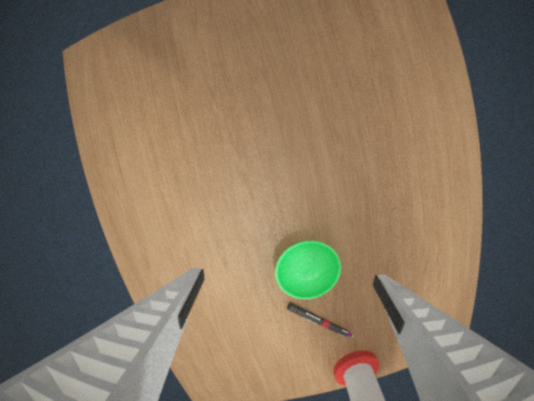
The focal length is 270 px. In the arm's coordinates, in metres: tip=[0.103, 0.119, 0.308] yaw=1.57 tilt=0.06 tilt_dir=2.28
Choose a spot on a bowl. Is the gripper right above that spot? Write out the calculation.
Bowl: pixel (308, 270)
Spot straight below the gripper: (274, 189)
Gap right in the image ≈ 0.055 m
Gap up in the image ≈ -0.118 m
Image right, in the arm's axes = (cos(yaw), sin(yaw)) = (cos(1.57), sin(1.57)) = (0.001, 1.000)
Image up, in the arm's axes = (-sin(yaw), cos(yaw)) = (-1.000, 0.001)
Move = gap right · image right + gap up · image up = 0.055 · (0.001, 1.000) + (-0.118) · (-1.000, 0.001) = (0.118, 0.055) m
Goal = tip + move = (0.103, 0.119) + (0.118, 0.055) = (0.221, 0.174) m
Distance to move = √(0.118² + 0.055²) = 0.130 m
Lined up (within 0.02 m)? 0.130 ≥ 0.02, so no
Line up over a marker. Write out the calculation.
Marker: pixel (318, 320)
Spot straight below the gripper: (274, 189)
Gap right in the image ≈ 0.080 m
Gap up in the image ≈ -0.207 m
Image right, in the arm's axes = (cos(yaw), sin(yaw)) = (cos(1.57), sin(1.57)) = (0.001, 1.000)
Image up, in the arm's axes = (-sin(yaw), cos(yaw)) = (-1.000, 0.001)
Move = gap right · image right + gap up · image up = 0.080 · (0.001, 1.000) + (-0.207) · (-1.000, 0.001) = (0.207, 0.080) m
Goal = tip + move = (0.103, 0.119) + (0.207, 0.080) = (0.310, 0.199) m
Distance to move = √(0.207² + 0.080²) = 0.222 m
Lined up before the move (within 0.02 m)? 0.222 ≥ 0.02, so no
